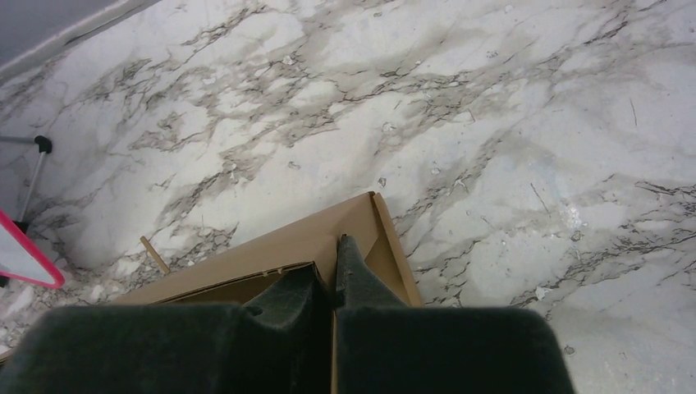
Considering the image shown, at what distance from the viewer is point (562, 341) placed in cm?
22.4

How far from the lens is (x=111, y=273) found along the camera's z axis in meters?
0.342

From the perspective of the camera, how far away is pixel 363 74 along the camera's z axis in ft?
0.997

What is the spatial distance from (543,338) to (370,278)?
0.066 meters

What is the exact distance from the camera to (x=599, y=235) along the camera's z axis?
22.9 cm

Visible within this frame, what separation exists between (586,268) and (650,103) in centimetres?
11.9

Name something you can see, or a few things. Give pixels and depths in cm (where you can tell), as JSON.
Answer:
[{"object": "whiteboard", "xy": [20, 258], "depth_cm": 30.1}, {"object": "paper box", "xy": [304, 238]}]

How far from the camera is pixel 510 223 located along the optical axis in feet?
0.809

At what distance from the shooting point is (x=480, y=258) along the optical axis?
248 mm

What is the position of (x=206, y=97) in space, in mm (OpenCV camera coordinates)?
(-142, -101, 351)

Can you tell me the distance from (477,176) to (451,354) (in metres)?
0.246

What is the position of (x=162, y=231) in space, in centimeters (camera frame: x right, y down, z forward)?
(-17.7, 3.0, 33.4)

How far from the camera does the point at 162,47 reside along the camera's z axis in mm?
384

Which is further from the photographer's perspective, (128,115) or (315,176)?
(128,115)

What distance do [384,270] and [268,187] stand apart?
4.88 inches

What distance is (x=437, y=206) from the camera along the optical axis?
0.264 metres

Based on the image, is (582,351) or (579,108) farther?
(579,108)

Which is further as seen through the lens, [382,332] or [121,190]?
[121,190]
